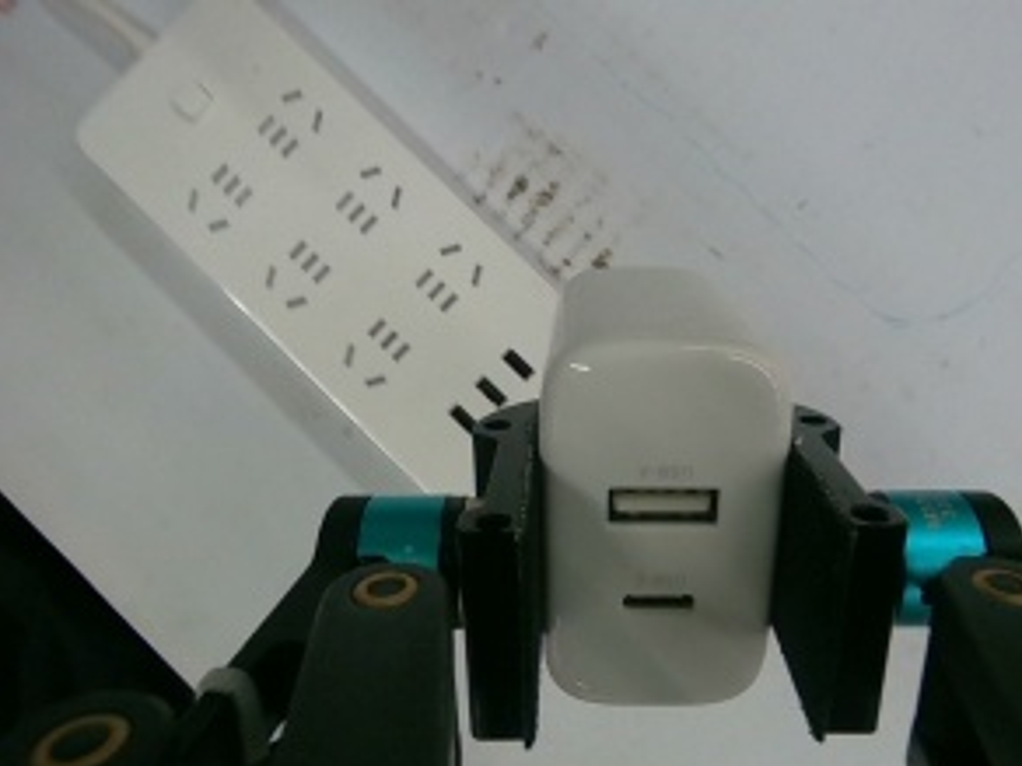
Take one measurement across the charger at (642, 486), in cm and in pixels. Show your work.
Physical size ≈ 3.0 cm
Edges: (547, 486), (778, 486)
Size in the image = 778 − 547 = 231 px
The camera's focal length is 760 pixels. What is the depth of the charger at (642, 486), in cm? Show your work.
Distance from the camera = focal length × physical size ÷ size in the image = 760 × 3.0 ÷ 231 = 9.9 cm
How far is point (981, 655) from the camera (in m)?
0.063
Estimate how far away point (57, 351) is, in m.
0.313
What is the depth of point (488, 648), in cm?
8.4
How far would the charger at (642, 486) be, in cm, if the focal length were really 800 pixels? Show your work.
Distance from the camera = focal length × physical size ÷ size in the image = 800 × 3.0 ÷ 231 = 10.4 cm
